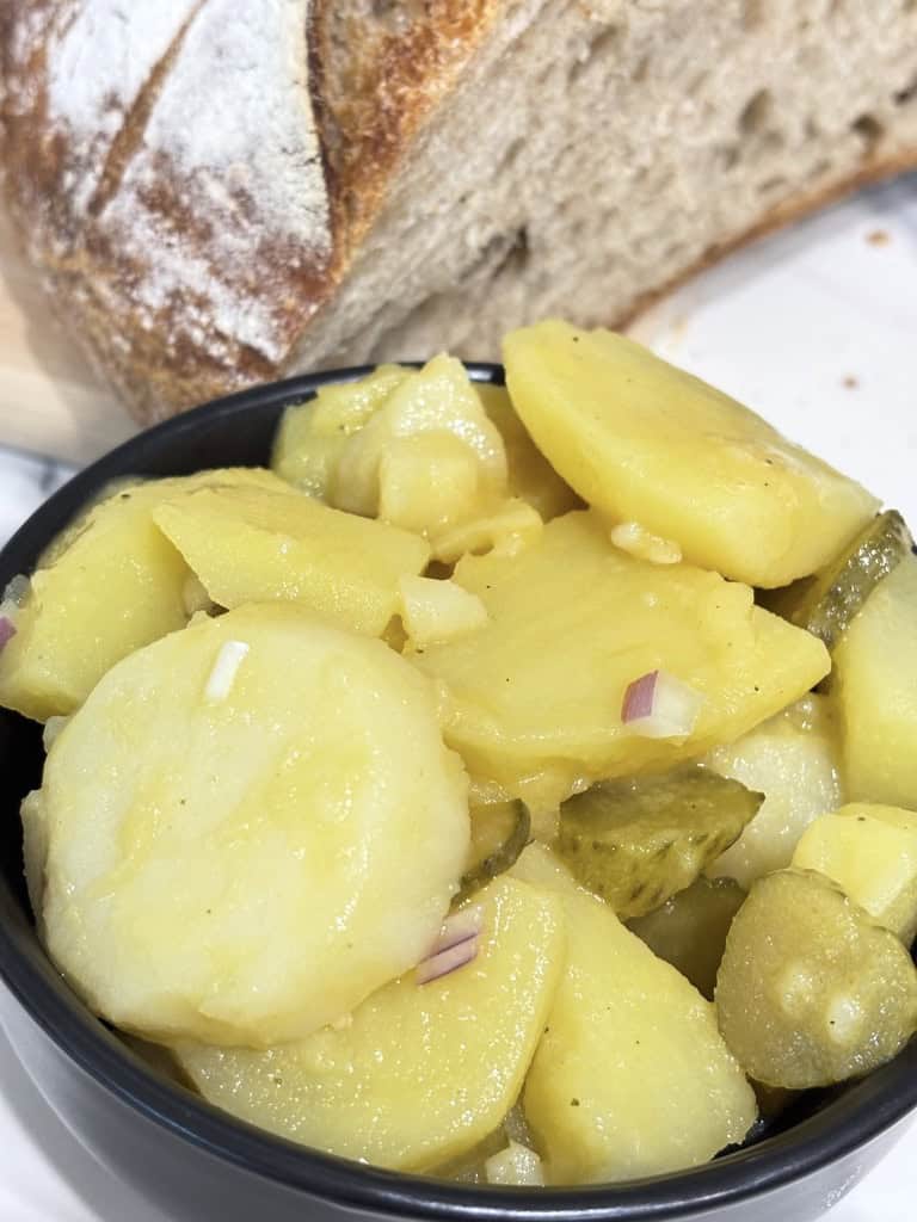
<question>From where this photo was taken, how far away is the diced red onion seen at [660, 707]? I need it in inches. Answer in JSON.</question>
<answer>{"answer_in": 10}</answer>
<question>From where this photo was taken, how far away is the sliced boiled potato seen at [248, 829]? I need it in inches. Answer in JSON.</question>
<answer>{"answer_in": 9}</answer>
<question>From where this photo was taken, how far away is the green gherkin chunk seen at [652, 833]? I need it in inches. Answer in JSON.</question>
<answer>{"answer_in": 10}</answer>
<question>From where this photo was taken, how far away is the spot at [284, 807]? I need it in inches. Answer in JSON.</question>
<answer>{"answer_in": 9}</answer>
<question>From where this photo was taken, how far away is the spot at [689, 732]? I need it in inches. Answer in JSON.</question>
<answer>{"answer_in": 10}</answer>
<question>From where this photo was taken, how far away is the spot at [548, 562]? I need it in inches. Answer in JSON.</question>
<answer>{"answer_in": 11}</answer>
